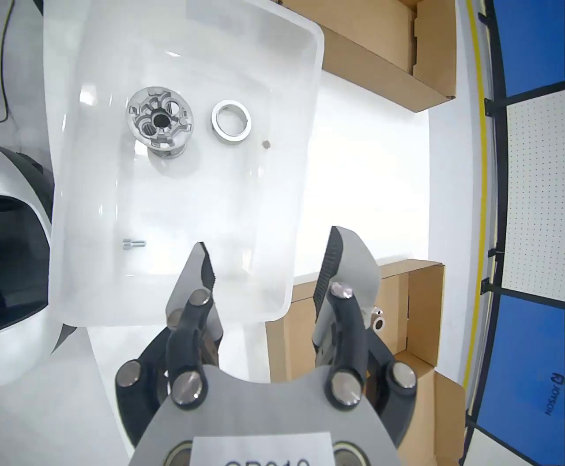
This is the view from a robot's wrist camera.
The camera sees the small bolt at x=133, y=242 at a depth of 0.238 meters.
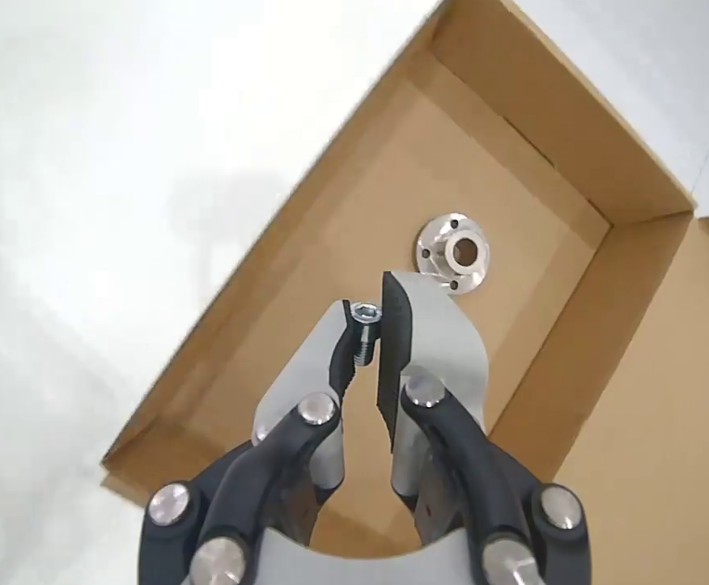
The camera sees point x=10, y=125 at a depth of 0.214 meters.
